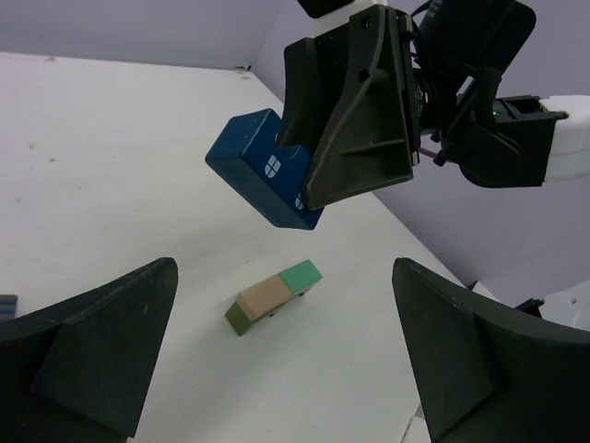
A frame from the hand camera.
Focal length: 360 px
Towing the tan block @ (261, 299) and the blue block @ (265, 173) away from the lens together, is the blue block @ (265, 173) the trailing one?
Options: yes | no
yes
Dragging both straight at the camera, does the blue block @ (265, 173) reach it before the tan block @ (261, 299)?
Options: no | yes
yes
